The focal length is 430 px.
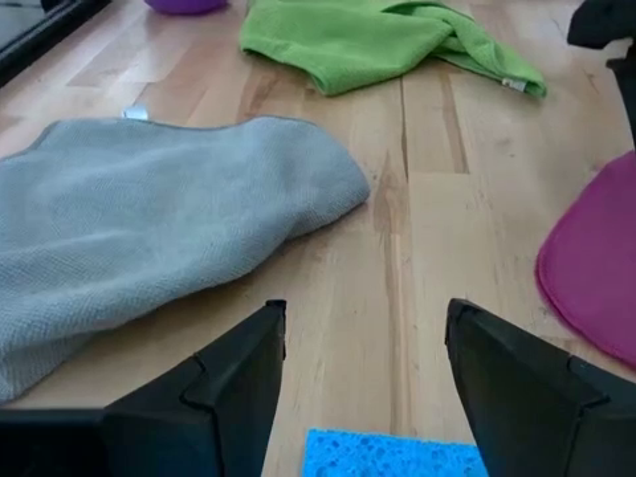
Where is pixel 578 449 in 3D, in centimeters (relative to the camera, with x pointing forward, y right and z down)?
(5.7, 3.6, 2.9)

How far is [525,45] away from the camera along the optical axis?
17.61 inches

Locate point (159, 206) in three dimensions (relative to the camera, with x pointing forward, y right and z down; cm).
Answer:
(25.9, -9.4, -1.9)

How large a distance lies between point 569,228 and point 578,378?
22.1 centimetres

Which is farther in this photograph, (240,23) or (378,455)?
(240,23)

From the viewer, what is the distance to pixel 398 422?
0.597 ft

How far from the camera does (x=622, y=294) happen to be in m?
0.219

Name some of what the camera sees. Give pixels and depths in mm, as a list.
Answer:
- blue sponge (392, 455): 162 mm
- grey cloth (129, 252): 228 mm

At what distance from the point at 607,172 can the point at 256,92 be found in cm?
28.3

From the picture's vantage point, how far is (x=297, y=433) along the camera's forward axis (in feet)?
0.589

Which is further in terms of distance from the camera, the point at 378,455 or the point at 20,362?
the point at 20,362

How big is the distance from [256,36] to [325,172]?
233 millimetres

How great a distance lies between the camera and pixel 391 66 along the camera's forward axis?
39.3 centimetres

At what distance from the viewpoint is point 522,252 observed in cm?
24.6

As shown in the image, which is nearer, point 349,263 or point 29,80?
point 349,263

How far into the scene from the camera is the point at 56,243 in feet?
0.718

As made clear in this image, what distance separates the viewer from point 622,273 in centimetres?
22.8

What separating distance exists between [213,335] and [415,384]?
99 mm
